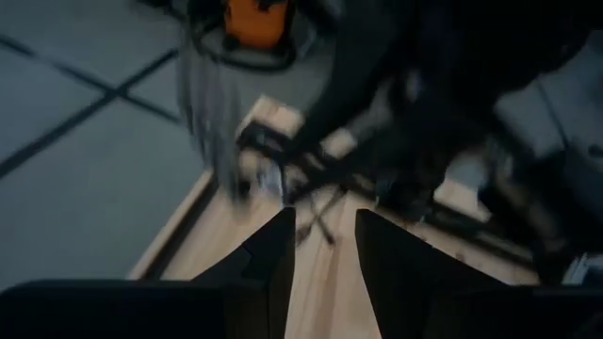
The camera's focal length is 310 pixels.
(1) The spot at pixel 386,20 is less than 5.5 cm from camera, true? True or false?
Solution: false
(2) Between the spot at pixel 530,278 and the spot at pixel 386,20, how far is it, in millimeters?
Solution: ~793 mm
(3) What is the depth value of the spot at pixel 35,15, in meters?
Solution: ~2.042 m
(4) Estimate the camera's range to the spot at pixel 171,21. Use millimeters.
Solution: ~2496 mm
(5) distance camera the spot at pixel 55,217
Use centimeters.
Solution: ~125.9 cm
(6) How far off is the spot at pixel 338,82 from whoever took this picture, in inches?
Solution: ~5.2 in
